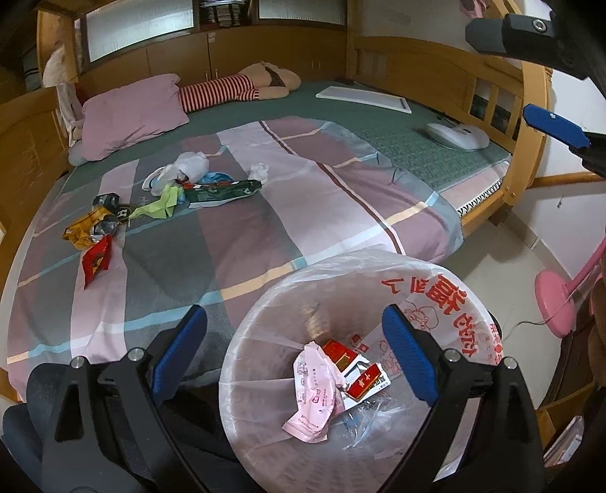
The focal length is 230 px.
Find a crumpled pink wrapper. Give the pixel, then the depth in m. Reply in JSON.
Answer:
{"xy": [314, 394], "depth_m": 0.254}

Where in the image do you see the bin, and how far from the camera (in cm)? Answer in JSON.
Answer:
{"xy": [447, 292], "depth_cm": 21.7}

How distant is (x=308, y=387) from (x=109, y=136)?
1049 mm

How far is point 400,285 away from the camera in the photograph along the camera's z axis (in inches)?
10.13

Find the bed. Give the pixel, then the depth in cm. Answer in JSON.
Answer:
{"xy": [402, 133], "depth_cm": 69.0}

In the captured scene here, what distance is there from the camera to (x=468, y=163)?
566mm

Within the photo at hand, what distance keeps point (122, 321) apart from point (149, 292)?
60 mm

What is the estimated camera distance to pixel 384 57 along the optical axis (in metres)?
1.108

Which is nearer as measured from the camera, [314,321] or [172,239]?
[314,321]

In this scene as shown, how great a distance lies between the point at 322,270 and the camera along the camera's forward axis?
0.249 meters

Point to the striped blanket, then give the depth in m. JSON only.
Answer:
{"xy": [288, 197], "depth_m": 0.410}

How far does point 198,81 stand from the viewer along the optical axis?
43.55 inches

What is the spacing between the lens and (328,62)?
1.371 m

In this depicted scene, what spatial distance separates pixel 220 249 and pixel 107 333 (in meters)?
0.211

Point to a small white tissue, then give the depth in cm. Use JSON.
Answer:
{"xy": [260, 171], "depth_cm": 43.1}

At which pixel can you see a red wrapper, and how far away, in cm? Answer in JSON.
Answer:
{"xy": [97, 260], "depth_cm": 27.7}

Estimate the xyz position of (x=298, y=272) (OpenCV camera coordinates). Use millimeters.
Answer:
(5, 31, 250)

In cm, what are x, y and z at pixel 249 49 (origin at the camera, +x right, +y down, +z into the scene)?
(-28.8, -125.4, 109.2)

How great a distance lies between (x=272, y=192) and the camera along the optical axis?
1.385ft

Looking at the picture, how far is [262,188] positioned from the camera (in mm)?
431

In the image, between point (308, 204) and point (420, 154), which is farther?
point (420, 154)

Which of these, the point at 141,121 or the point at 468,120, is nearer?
the point at 141,121

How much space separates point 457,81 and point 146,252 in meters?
1.490
